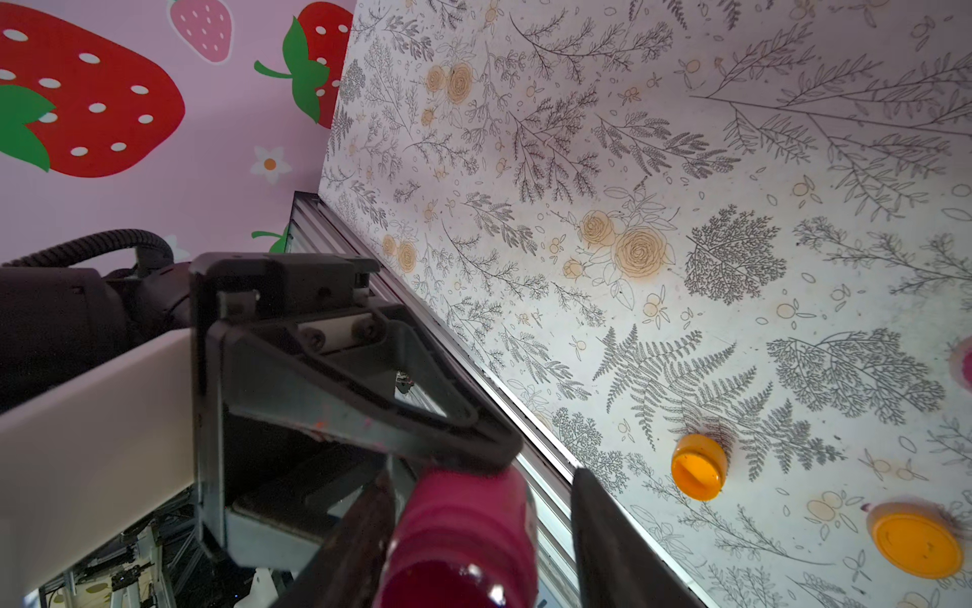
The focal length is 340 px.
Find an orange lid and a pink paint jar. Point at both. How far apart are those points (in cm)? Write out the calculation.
Orange lid: at (700, 463), depth: about 23.5 cm
Pink paint jar: at (463, 539), depth: about 7.1 cm
Gap in the image plane: about 16.7 cm
Depth gap = 23.5 - 7.1 = 16.4 cm
Distance = sqrt(gap in the image plane^2 + depth gap^2) = sqrt(16.7^2 + 16.4^2) = 23.4 cm
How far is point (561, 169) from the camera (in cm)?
31.4
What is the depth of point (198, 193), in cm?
53.3
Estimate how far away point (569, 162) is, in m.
0.308
